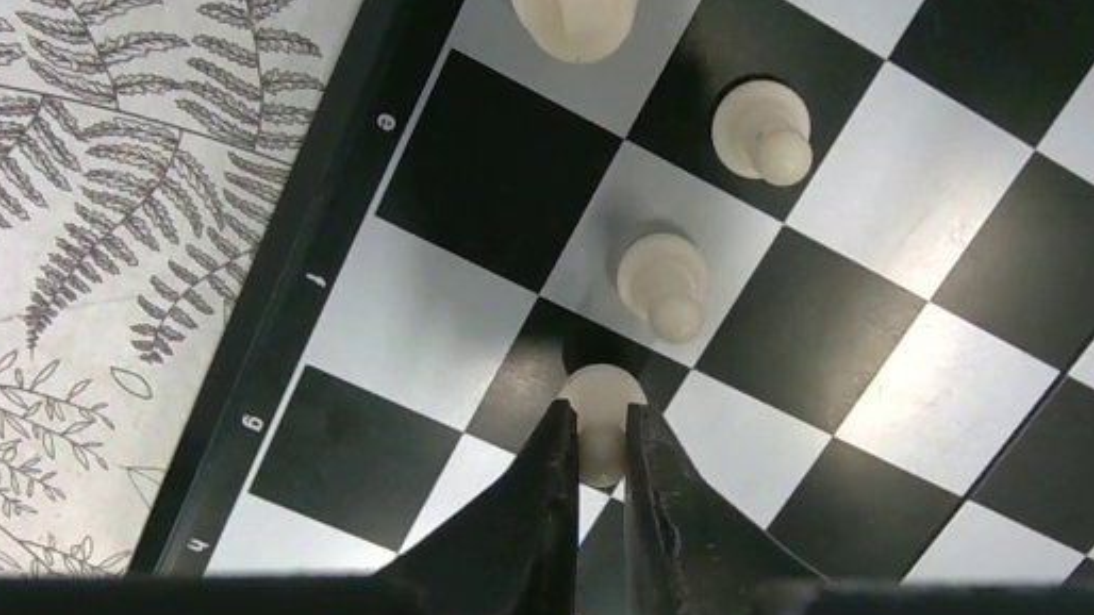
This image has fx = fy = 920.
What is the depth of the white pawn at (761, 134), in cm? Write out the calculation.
True span: about 1.5 cm
Opposite edges: (761, 79), (761, 177)
Apparent span = 177 - 79 = 98 px
Distance from the camera = focal length * true span / apparent span = 920 * 1.5 / 98 = 14.1 cm
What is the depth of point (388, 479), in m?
0.177
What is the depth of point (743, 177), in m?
0.153
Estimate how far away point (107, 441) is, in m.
0.190
